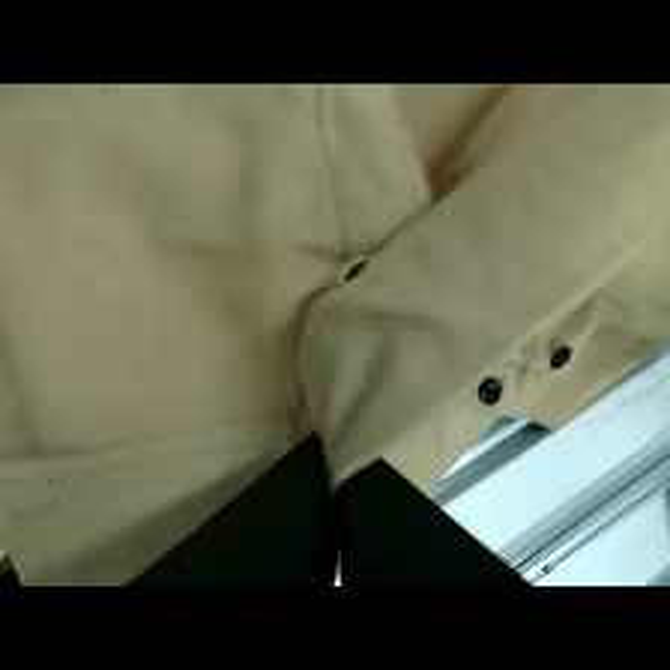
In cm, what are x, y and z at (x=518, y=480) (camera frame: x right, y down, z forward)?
(13.9, 9.0, 48.6)

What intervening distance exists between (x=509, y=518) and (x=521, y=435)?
0.060 meters

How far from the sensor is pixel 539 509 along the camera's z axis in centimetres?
50.0

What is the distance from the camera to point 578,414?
495mm

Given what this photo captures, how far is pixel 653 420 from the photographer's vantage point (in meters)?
0.532

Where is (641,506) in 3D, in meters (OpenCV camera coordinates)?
(0.247, 0.121, 0.540)

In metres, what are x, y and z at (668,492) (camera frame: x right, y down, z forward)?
(0.271, 0.111, 0.548)

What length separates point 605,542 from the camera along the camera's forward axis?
53.5 cm

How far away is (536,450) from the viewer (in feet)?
1.597

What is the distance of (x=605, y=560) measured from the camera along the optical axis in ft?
1.771

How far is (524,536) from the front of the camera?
0.500 meters

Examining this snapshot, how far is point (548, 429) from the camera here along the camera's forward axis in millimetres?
487

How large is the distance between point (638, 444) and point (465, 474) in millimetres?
157

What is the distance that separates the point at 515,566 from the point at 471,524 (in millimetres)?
59

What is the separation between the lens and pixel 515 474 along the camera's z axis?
0.483 metres
